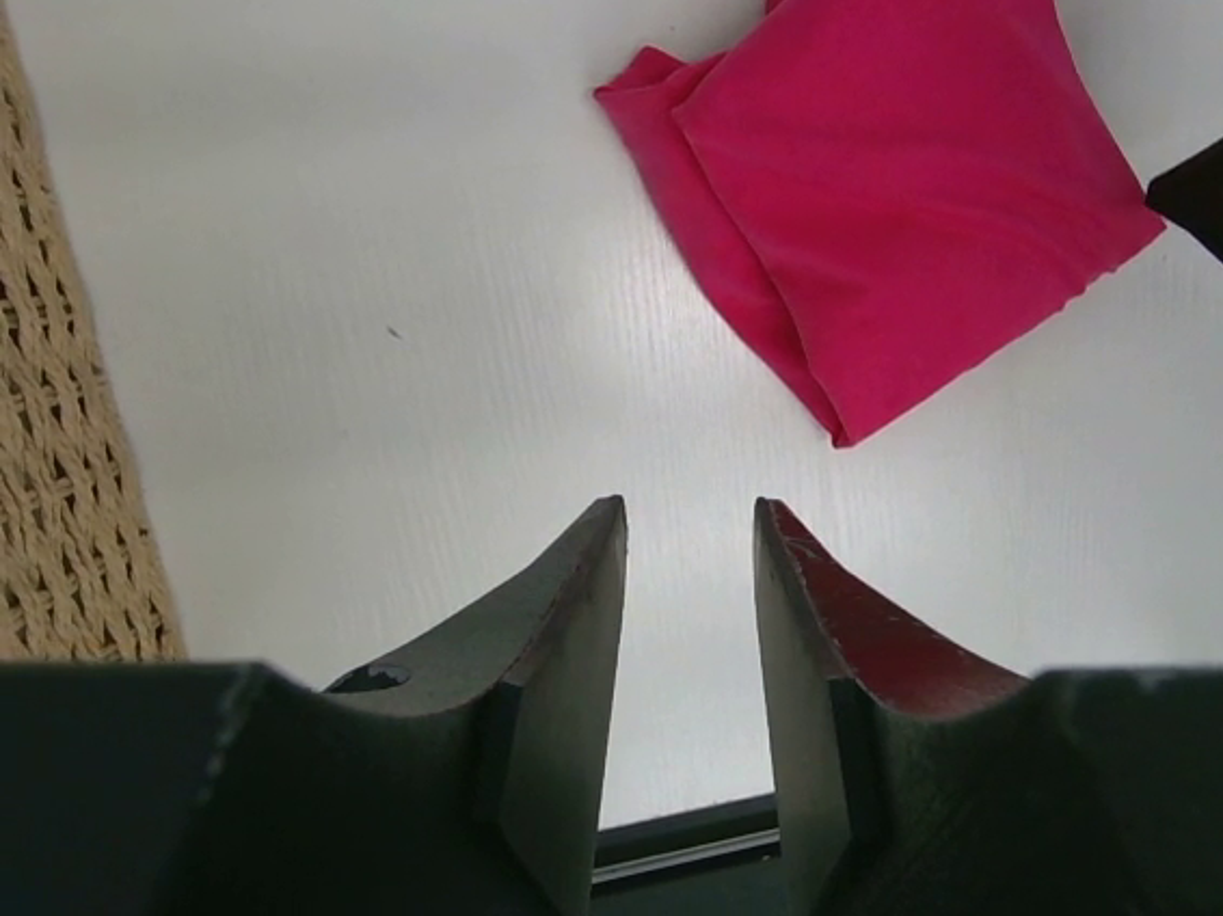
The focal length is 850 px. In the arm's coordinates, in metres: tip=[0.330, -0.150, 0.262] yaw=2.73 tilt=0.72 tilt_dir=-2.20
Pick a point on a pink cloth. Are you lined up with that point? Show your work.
Pink cloth: pixel (891, 184)
Spot straight below the gripper: (593, 352)
Offset right in the picture ≈ 0.119 m
Offset up in the picture ≈ 0.073 m
Picture right, in the arm's axes = (cos(yaw), sin(yaw)) = (cos(2.73), sin(2.73)) = (-0.916, 0.400)
Picture up, in the arm's axes = (-sin(yaw), cos(yaw)) = (-0.400, -0.916)
Move = offset right × picture right + offset up × picture up = 0.119 × (-0.916, 0.400) + 0.073 × (-0.400, -0.916) = (-0.138, -0.019) m
Target = tip + move = (0.330, -0.150) + (-0.138, -0.019) = (0.192, -0.169) m
Length of the move = √((-0.138)² + (-0.019)²) = 0.139 m
Lined up (within 0.02 m)? 0.139 ≥ 0.02, so no
